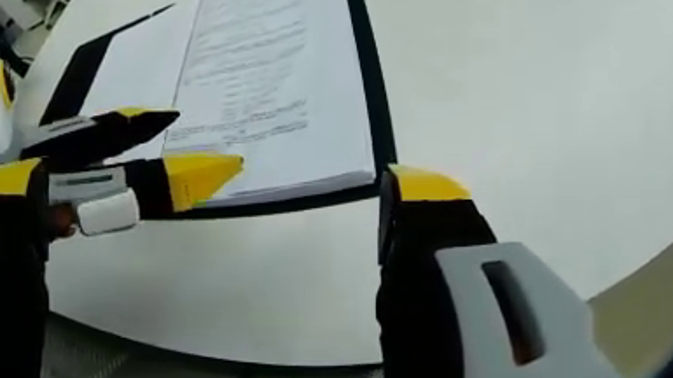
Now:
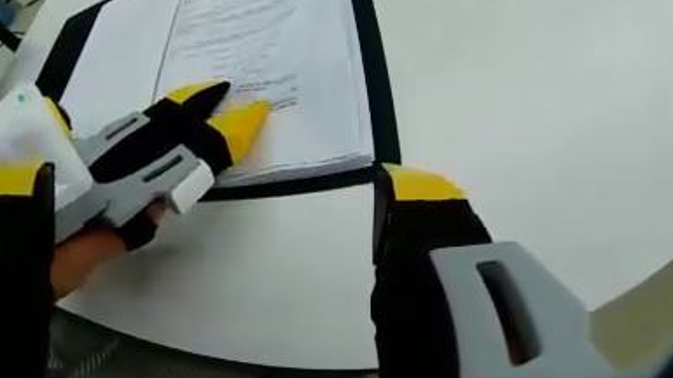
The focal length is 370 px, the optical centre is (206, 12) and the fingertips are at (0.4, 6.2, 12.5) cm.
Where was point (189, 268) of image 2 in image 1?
[198, 279]
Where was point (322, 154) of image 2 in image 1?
[328, 173]
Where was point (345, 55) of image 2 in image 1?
[349, 83]
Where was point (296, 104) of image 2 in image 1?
[305, 127]
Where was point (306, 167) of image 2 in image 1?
[313, 184]
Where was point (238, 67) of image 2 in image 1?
[249, 95]
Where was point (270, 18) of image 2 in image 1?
[279, 50]
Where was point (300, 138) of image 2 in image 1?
[308, 158]
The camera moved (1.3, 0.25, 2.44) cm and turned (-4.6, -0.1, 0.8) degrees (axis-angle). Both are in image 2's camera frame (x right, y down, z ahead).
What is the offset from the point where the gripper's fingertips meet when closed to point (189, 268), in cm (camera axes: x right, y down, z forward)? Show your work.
Same point in image 1: (198, 279)
Lens distortion: too large to triangulate
Estimated depth ≈ 20.0 cm
Right of the camera ≈ -1.1 cm
Down from the camera ≈ 16.7 cm
From the fingertips = (right, down, depth) − fingertips = (-1.1, 16.7, 20.0) − (0.4, 6.2, 12.5) = (-1.5, 10.5, 7.5) cm
Between the fingers? no
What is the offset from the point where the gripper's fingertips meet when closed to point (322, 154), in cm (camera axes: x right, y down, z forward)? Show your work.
Same point in image 1: (328, 173)
Lens distortion: too large to triangulate
Estimated depth ≈ 19.7 cm
Right of the camera ≈ 6.8 cm
Down from the camera ≈ 8.3 cm
From the fingertips = (right, down, depth) − fingertips = (6.8, 8.3, 19.7) − (0.4, 6.2, 12.5) = (6.4, 2.1, 7.2) cm
Between the fingers? no
